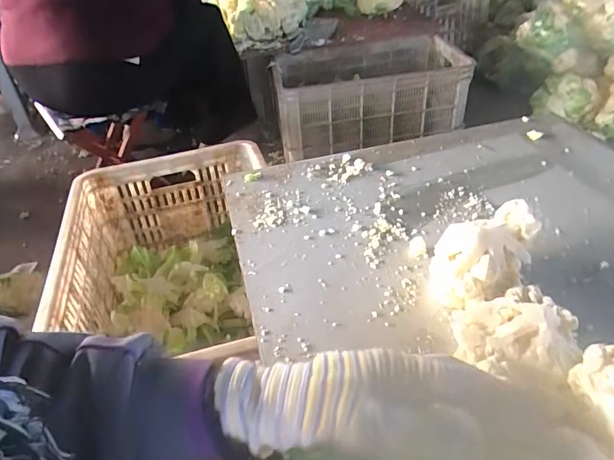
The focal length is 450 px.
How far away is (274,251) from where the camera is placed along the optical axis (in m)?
0.583

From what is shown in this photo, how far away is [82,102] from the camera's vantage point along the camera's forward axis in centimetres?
103.2

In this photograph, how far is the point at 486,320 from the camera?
41.3 cm

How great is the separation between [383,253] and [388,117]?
2.712ft

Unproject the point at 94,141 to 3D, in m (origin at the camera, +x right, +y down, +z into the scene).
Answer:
(-0.497, -0.207, 1.022)

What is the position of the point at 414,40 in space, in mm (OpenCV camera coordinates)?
(366, -649, 1571)

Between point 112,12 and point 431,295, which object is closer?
point 431,295

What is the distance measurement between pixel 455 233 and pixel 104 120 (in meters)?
0.827

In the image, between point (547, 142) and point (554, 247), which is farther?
point (547, 142)

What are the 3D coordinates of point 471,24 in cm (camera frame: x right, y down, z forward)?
(76.1, -95.8, 215.7)

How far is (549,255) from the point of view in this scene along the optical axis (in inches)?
21.81

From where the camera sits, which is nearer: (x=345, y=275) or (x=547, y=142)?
(x=345, y=275)

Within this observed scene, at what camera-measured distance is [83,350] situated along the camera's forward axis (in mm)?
267

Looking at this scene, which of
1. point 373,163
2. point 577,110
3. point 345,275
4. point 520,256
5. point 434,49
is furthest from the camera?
point 434,49

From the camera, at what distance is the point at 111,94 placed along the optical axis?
99.3cm

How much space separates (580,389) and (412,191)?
36.1cm

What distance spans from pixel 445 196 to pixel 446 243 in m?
0.175

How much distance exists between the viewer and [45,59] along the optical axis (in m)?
0.956

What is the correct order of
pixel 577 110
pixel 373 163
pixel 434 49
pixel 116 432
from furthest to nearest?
pixel 434 49, pixel 577 110, pixel 373 163, pixel 116 432

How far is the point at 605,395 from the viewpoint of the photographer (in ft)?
1.177

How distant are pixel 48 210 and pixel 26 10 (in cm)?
56.5

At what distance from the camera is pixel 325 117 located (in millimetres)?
1303

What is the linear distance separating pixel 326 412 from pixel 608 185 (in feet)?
2.022
